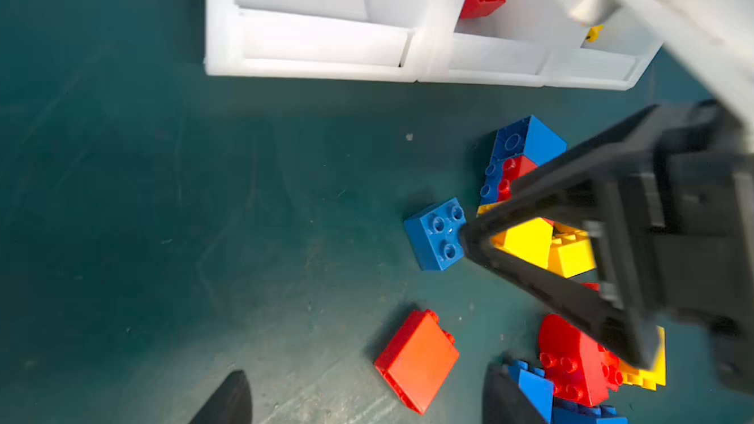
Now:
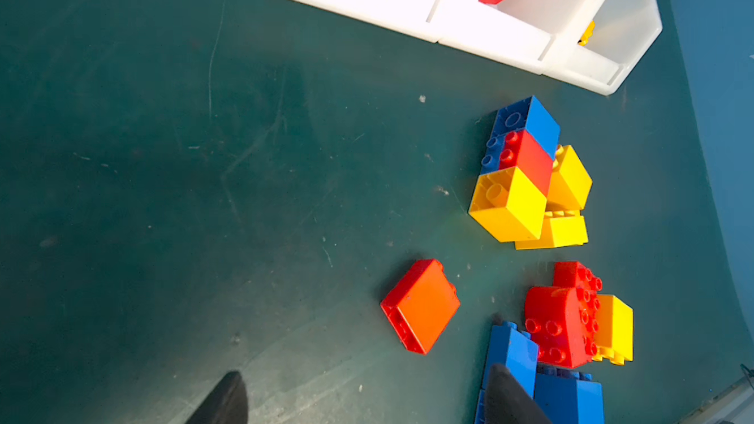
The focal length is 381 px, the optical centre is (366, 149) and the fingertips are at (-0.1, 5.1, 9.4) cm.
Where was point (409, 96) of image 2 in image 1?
[393, 139]
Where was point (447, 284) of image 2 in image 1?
[443, 335]
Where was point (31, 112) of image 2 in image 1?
[3, 239]
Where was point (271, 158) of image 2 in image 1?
[247, 236]
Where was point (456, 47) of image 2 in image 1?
[439, 81]
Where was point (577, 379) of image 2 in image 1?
[598, 417]
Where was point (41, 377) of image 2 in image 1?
out of view
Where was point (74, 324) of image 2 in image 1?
out of view
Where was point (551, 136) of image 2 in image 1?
[554, 155]
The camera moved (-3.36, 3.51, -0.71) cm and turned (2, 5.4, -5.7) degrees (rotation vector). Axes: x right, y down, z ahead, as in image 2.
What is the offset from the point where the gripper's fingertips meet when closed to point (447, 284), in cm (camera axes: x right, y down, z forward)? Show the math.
Match in image 1: (443, 335)
Lens distortion: small
Without the rotation = (443, 335) rotated by (-2, -5.4, 5.7) degrees = (388, 354)
Disparity in y = 354 - 284 = 70 px
Pixels from centre = 354 - 149 = 205 px
Depth = (focal length * move down - pixels from centre * move ahead) / disparity = (381 * 3.51 - 205 * (-0.71)) / 70 = (1337.31 - (-145.55)) / 70 = 1482.86 / 70 = 21.2 cm
Right of the camera: about 4.5 cm
Down from the camera: about 7.0 cm
From the fingertips = (right, down, depth) - fingertips = (4.5, 7.0, 21.2) - (-0.1, 5.1, 9.4) = (4.6, 1.9, 11.8) cm
Between the fingers? no
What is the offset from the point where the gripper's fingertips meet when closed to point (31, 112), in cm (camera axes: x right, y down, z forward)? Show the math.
Match in image 1: (3, 239)
Lens distortion: small
Without the rotation = (3, 239) rotated by (-2, -5.4, 5.7) degrees = (-85, 221)
Disparity in x = -85 - 31 = -116 px
Pixels from centre = -85 - 366 = -451 px
Depth = (focal length * move right - pixels from centre * move ahead) / disparity = (381 * (-3.36) - (-451) * (-0.71)) / (-116) = (-1280.16 - 320.21) / (-116) = -1600.37 / (-116) = 13.8 cm
Right of the camera = (x - centre x) * depth / focal length = (31 - 366) * 13.8 / 381 = -12.1 cm
Down from the camera = (y - centre y) * depth / focal length = (112 - 149) * 13.8 / 381 = -1.3 cm
From the fingertips = (right, down, depth) - fingertips = (-12.1, -1.3, 13.8) - (-0.1, 5.1, 9.4) = (-12.0, -6.4, 4.4) cm
Between the fingers? no
